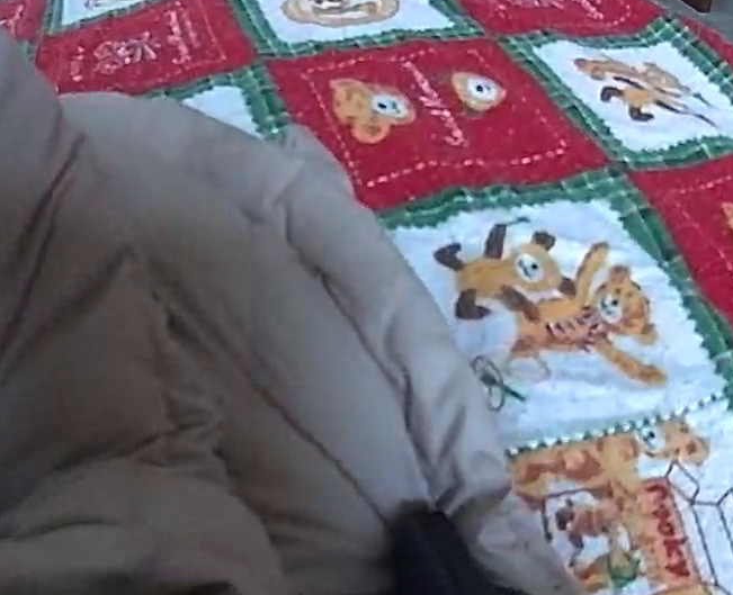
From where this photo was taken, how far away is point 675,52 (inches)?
10.7 inches.
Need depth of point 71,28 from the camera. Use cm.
30.7 centimetres.
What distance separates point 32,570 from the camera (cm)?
7.3 centimetres.
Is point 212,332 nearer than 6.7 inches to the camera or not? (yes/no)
Yes.
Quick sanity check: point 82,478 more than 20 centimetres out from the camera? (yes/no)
No.
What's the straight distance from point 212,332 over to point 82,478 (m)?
0.034 metres.
